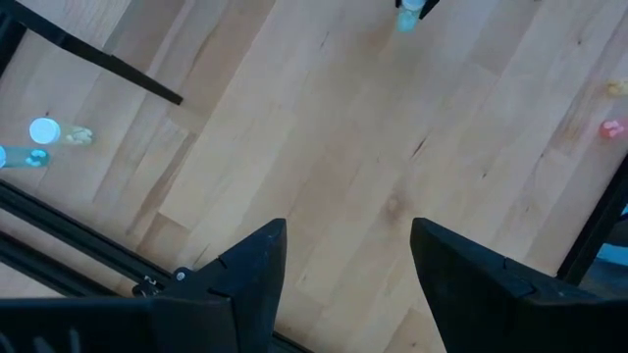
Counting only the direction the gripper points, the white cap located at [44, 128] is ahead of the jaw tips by 218 mm.
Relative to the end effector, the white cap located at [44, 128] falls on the left.
